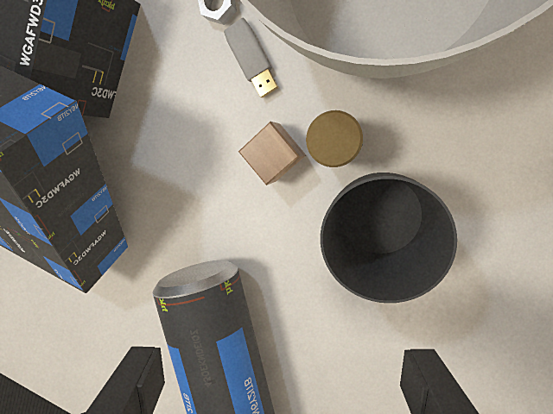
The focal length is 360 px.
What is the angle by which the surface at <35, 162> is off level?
90 degrees
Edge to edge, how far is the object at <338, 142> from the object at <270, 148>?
9 mm
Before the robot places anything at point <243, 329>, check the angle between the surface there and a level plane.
76 degrees
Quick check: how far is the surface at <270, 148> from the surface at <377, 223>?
77 mm
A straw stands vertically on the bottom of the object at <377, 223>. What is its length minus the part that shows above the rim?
59 mm
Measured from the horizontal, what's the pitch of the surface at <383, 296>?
89 degrees
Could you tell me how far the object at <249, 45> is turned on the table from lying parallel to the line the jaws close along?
61 degrees
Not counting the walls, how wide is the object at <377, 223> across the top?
54 mm
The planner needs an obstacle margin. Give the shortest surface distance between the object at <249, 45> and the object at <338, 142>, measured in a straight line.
36 mm
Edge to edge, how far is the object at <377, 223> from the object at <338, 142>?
9 mm
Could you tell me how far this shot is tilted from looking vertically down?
17 degrees
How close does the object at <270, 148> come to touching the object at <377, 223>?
30 mm
